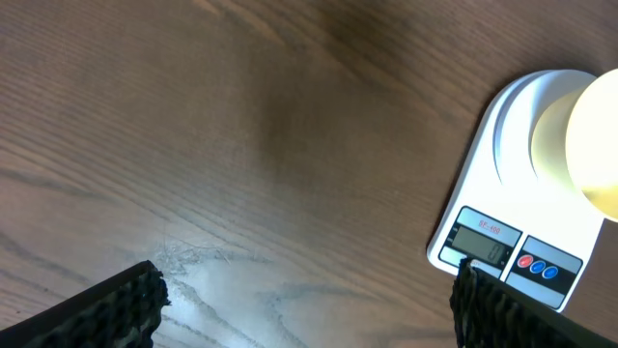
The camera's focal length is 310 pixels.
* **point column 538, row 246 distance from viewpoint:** 0.293 metres
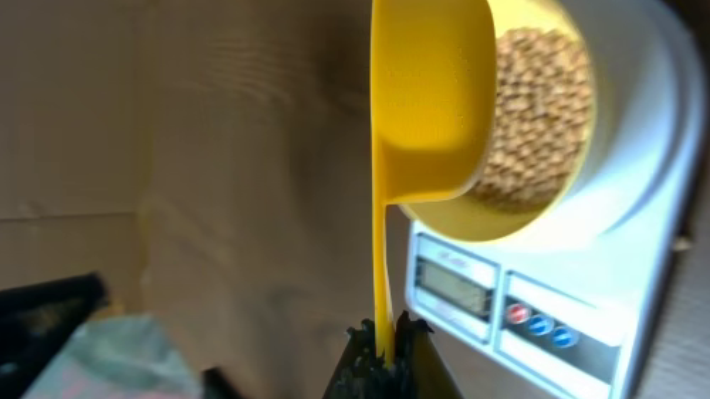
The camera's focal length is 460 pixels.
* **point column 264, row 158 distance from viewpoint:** 0.527 metres
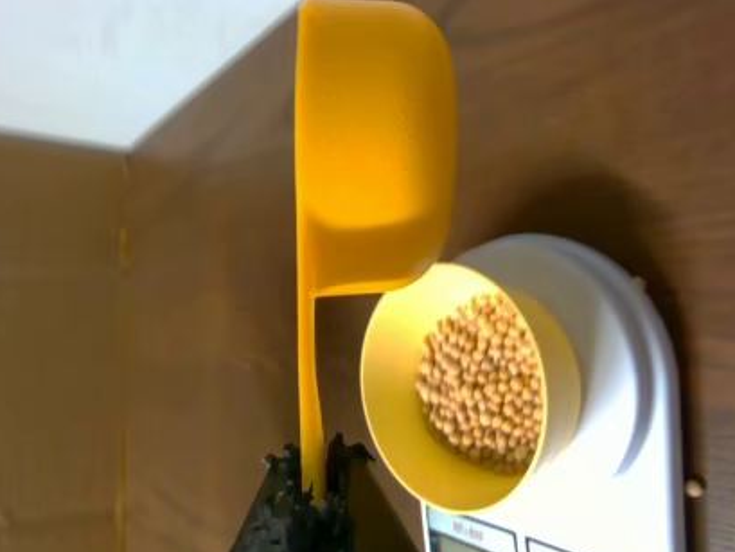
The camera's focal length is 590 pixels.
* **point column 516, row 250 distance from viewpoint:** 0.312 metres
